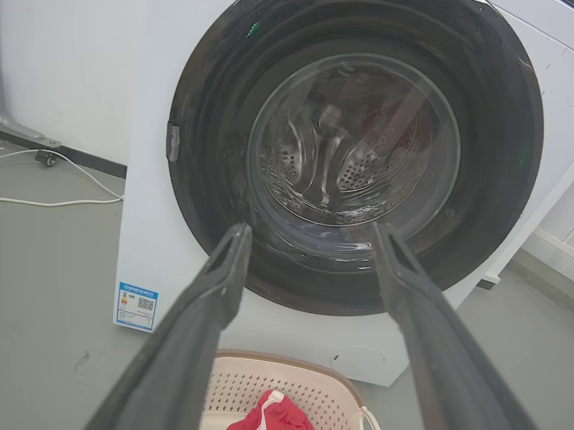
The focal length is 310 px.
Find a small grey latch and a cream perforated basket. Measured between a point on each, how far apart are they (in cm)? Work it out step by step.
Small grey latch: at (173, 145), depth ≈ 38.7 cm
Cream perforated basket: at (248, 373), depth ≈ 52.2 cm
Difference across the image ≈ 36.6 cm
Depth difference = 52.2 - 38.7 = 13.5 cm
Straight-line distance = sqrt(difference across the image^2 + depth difference^2) = sqrt(36.6^2 + 13.5^2) = 39.0 cm
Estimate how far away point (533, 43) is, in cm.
37.0
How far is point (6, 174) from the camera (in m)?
0.875
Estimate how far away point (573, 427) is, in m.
0.820
